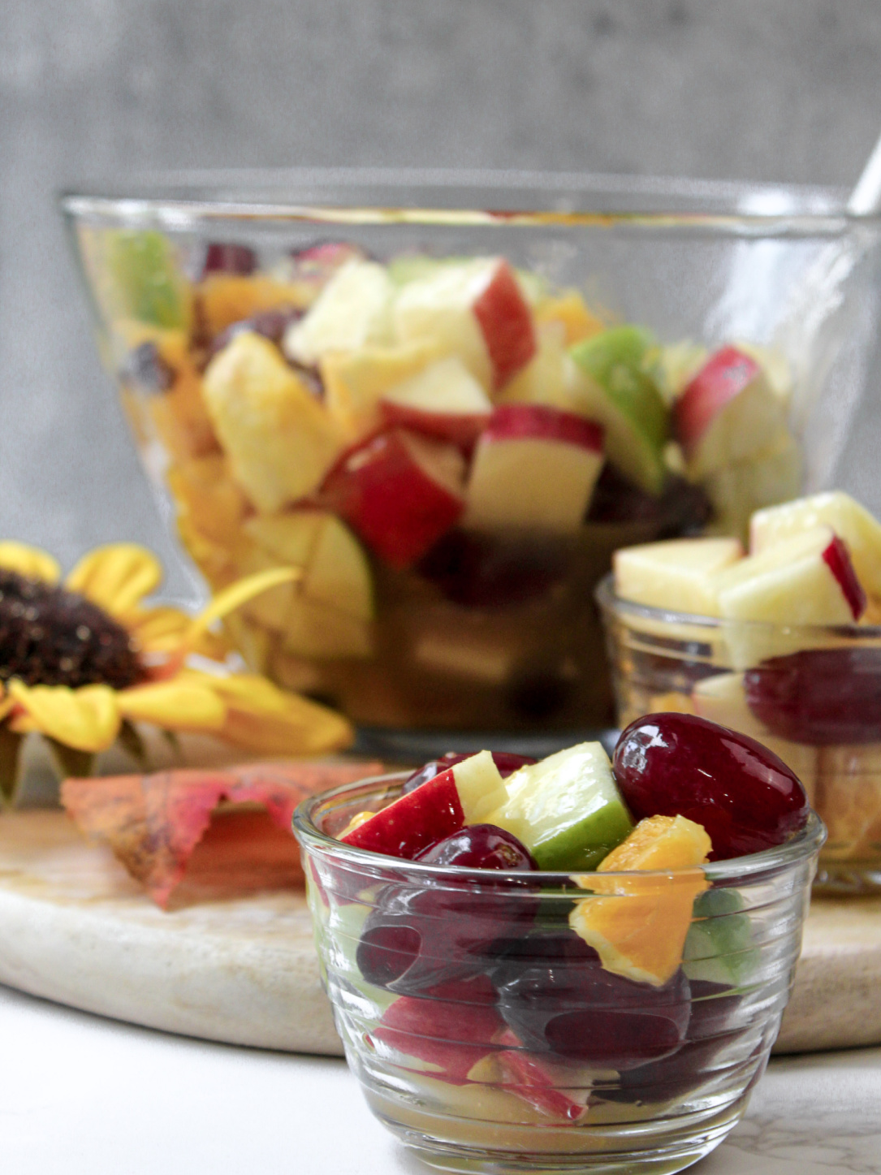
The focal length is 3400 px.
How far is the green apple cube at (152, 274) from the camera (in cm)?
76.0
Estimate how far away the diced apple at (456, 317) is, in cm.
71.4
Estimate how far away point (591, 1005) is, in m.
0.53
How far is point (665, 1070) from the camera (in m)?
0.54
